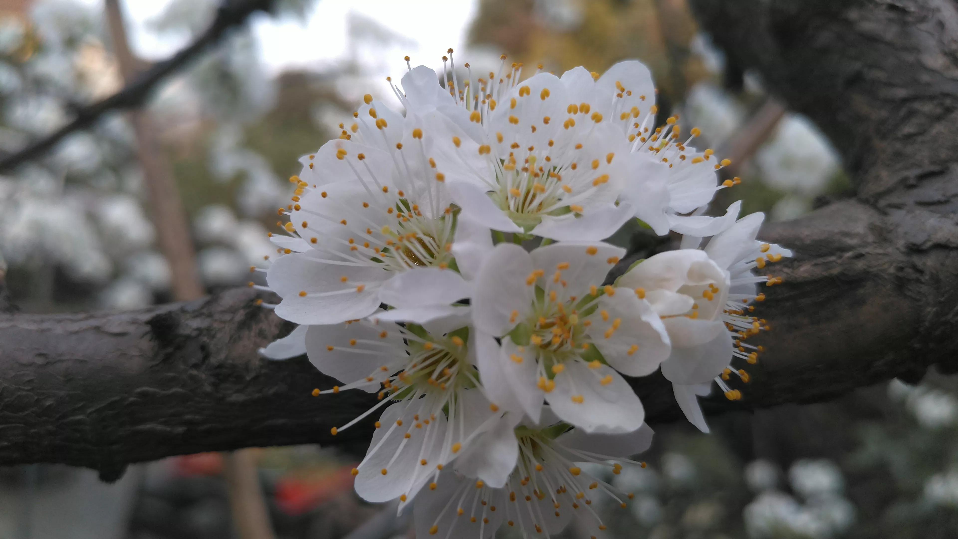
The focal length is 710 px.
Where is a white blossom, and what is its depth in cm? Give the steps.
Pixel: (530, 483)
Opposite edges: (415, 516), (649, 445)
Span in pixels = √((649 − 415)² + (516 − 445)²) = 245 px
Real span ≈ 2.1 cm
Depth = focal length × real span / span in pixels = 710 × 2.1 / 245 = 6.1 cm
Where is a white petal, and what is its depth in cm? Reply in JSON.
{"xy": [323, 290], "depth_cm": 6.1}
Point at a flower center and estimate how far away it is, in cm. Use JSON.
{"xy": [436, 364], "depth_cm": 6.0}
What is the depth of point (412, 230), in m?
0.06
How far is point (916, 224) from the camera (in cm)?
7.7
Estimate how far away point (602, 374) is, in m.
0.06
